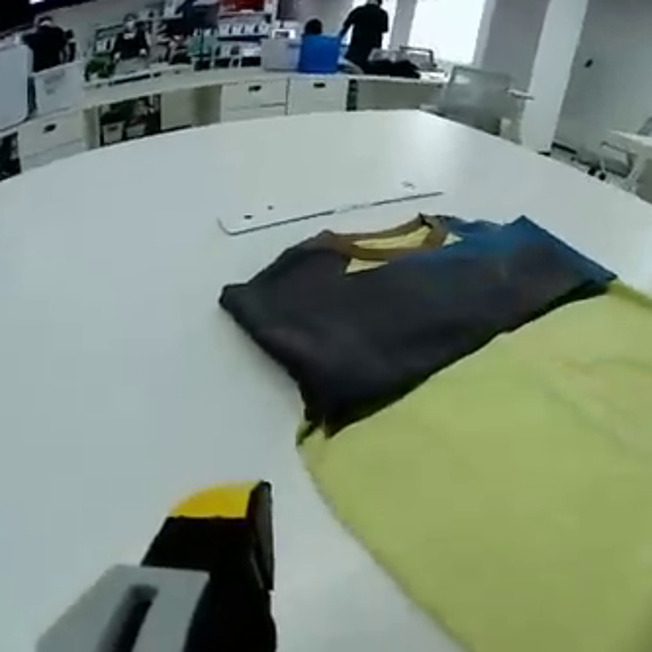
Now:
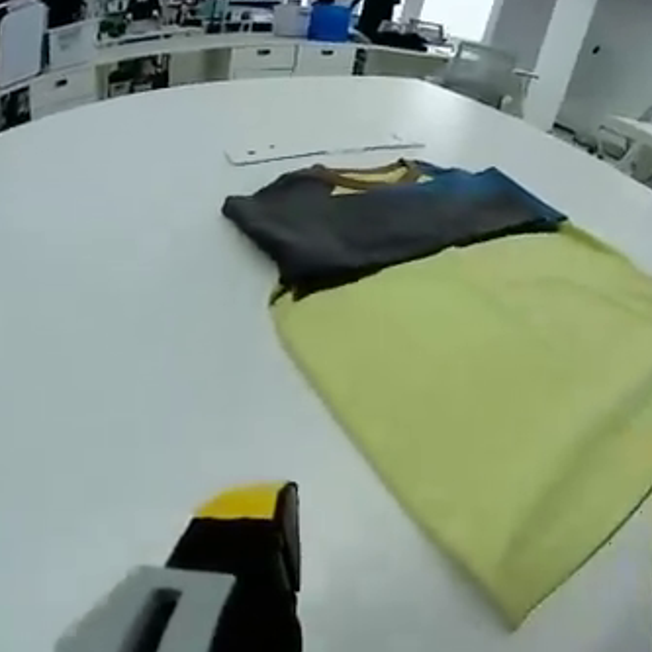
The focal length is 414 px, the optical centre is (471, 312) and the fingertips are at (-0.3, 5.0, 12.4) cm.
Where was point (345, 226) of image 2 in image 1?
[371, 319]
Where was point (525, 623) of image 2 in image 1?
out of view
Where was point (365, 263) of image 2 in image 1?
[403, 374]
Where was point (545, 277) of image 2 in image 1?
[601, 351]
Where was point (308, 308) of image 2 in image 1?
[344, 444]
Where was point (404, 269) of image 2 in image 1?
[449, 371]
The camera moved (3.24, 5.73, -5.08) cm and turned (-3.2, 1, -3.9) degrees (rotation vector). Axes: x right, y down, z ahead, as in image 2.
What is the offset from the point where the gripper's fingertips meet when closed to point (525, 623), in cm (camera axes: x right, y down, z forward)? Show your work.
In image 1: out of view, so can't triangulate
Estimated depth: about 14.3 cm
Right of the camera: about 2.4 cm
Down from the camera: about 13.7 cm
From the fingertips = (right, down, depth) - fingertips = (2.4, 13.7, 14.3) - (-0.3, 5.0, 12.4) = (2.7, 8.7, 1.9) cm
Would closing now pinch that exact spot? no
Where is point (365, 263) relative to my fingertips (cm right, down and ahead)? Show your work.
In image 1: (403, 374)
Lens distortion: small
Corrected for the turn = (403, 374) rotated by (3.2, -1, 3.9) degrees = (393, 346)
Shift in y = 346 - 263 = 83 px
Pixels from centre = 346 - 312 = 34 px
Depth = (focal length * move down - pixels from centre * move ahead) / shift = (414 * 5.73 - 34 * (-5.08)) / 83 = (2372.22 - (-172.72)) / 83 = 2544.94 / 83 = 30.7 cm
Right of the camera: about -8.1 cm
Down from the camera: about -3.7 cm
From the fingertips = (right, down, depth) - fingertips = (-8.1, -3.7, 30.7) - (-0.3, 5.0, 12.4) = (-7.8, -8.7, 18.3) cm
Would closing now pinch that exact spot? no
